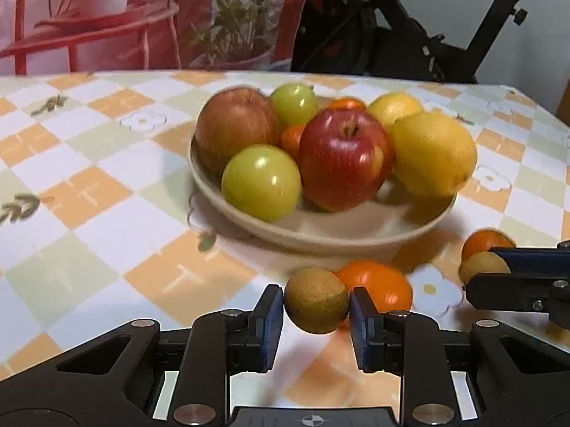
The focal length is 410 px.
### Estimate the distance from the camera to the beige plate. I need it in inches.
11 in

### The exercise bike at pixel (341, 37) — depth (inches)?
52 in

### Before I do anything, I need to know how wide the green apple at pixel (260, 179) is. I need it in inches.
2 in

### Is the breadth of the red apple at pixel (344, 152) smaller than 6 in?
yes

